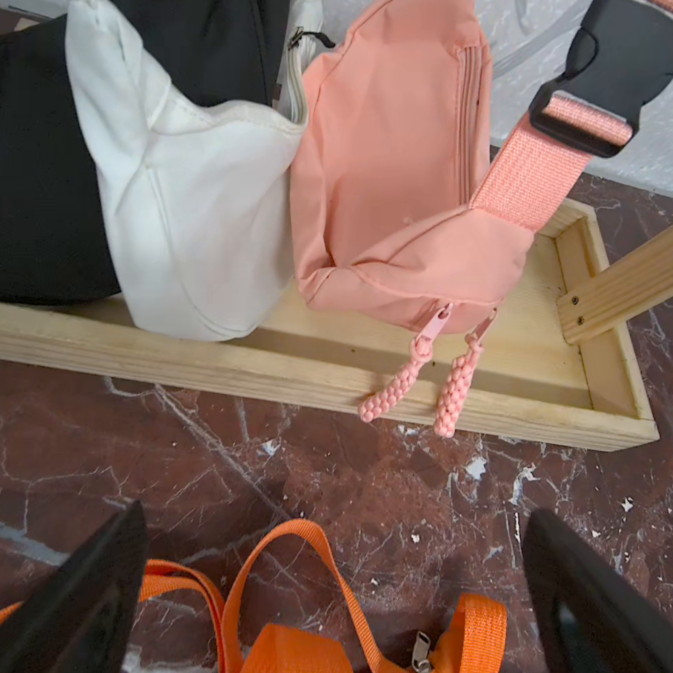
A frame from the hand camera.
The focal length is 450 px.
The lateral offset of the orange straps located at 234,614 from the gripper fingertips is 58 mm left.
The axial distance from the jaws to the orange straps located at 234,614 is 89 mm.
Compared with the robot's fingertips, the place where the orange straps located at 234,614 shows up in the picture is lower.
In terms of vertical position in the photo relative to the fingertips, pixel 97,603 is further down.
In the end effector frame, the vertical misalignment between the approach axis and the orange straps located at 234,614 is 193 mm down.
